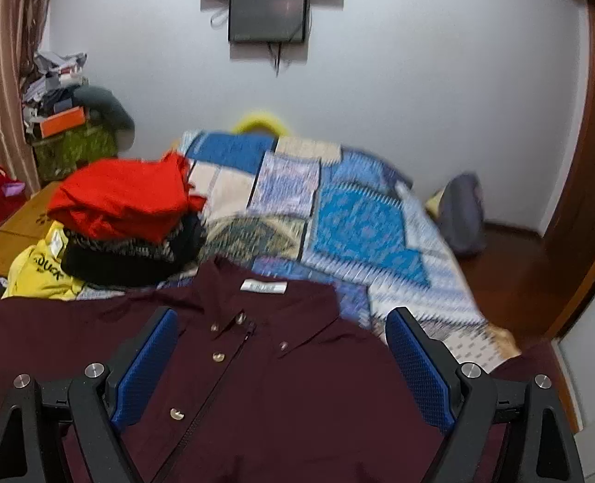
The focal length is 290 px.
Of the bed at pixel [362, 226] and the spot at [299, 329], which lies nearer to the camera?

The spot at [299, 329] is nearer.

Along the camera's viewing axis, how much farther is the spot at [117, 74] than the spot at [238, 220]?

I'd say 774 mm.

What distance is the spot at [315, 34] from the camera at?

About 1197 mm.

